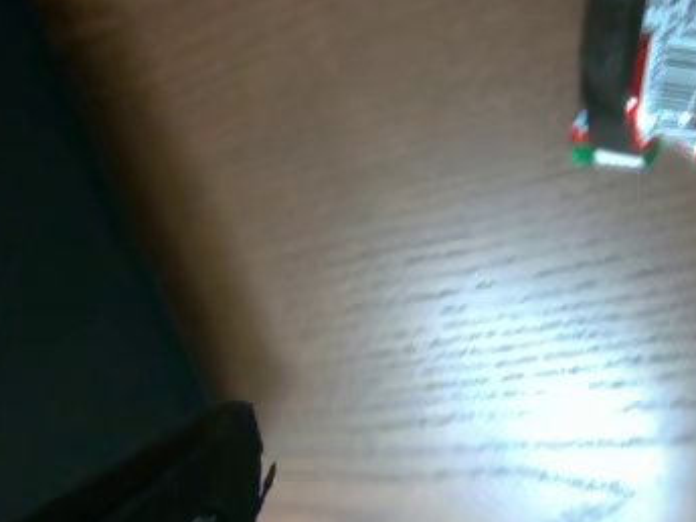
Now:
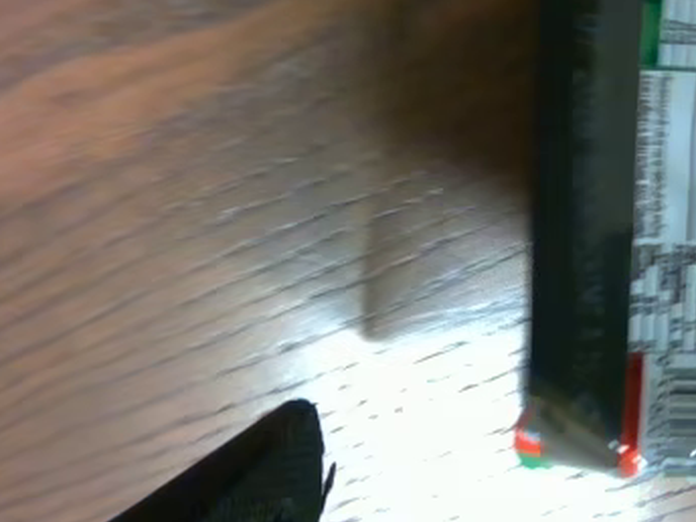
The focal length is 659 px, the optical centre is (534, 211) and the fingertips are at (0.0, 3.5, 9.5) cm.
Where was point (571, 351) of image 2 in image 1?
[609, 29]
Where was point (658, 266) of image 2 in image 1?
out of view
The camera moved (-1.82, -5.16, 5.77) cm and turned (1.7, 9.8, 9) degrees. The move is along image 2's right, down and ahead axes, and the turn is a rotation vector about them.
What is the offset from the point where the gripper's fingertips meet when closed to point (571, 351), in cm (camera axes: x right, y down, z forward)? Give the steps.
In image 1: (609, 29)
Lens distortion: small
Without the rotation = (609, 29) rotated by (-1.7, -9.8, -9) degrees = (469, 49)
Disparity in y = 49 - 351 = -302 px
Pixels from centre = 49 - 211 = -162 px
Depth = (focal length × move down - pixels from centre × move ahead) / disparity = (659 × (-5.16) - (-162) × 5.77) / (-302) = (-3400.44 - (-934.74)) / (-302) = -2465.7 / (-302) = 8.2 cm
Right of the camera = (x - centre x) × depth / focal length = (571 - 534) × 8.2 / 659 = 0.5 cm
Down from the camera = (y - centre y) × depth / focal length = (351 - 211) × 8.2 / 659 = 1.7 cm
Offset = (right, down, depth) - fingertips = (0.5, 1.7, 8.2) - (0.0, 3.5, 9.5) = (0.5, -1.8, -1.3) cm
Between the fingers? no
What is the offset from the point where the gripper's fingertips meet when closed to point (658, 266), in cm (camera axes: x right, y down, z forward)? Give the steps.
In image 1: out of view, so can't triangulate
Estimated depth ≈ 7.8 cm
Right of the camera = (x - centre x) × depth / focal length = (658 - 534) × 7.8 / 659 = 1.5 cm
Down from the camera = (y - centre y) × depth / focal length = (266 - 211) × 7.8 / 659 = 0.7 cm
Offset = (right, down, depth) - fingertips = (1.5, 0.7, 7.8) - (0.0, 3.5, 9.5) = (1.5, -2.8, -1.7) cm
Between the fingers? no
